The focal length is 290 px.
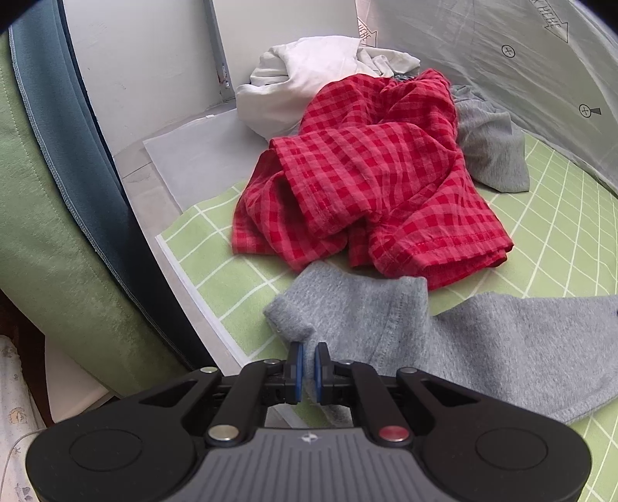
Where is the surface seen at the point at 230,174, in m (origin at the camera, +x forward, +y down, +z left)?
(0.314, -0.125, 0.092)

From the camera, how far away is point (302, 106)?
29.9 cm

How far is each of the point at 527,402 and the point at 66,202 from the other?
1.484ft

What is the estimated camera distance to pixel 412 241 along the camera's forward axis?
0.18 metres

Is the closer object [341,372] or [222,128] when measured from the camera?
[341,372]

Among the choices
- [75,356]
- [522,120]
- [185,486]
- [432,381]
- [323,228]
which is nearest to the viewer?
[185,486]

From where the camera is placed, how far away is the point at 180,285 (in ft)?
0.72

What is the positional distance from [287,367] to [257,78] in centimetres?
45.4

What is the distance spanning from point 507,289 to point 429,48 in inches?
24.22

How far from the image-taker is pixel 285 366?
11.0cm

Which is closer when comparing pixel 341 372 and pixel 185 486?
pixel 185 486

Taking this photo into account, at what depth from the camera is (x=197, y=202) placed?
0.939ft

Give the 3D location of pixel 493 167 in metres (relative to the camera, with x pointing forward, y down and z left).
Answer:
(0.258, -0.129, -0.208)

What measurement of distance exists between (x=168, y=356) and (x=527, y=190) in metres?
0.62

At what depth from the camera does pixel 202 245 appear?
24.2 cm

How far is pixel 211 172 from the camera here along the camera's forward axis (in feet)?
1.06

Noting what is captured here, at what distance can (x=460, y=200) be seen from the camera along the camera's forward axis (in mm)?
192

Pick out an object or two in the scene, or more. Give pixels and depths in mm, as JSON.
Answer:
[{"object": "crumpled red checked shirt", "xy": [371, 182], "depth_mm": 186}, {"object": "white garment", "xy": [309, 77], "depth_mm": 285}, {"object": "green grid mat", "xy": [216, 247], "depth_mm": 238}]
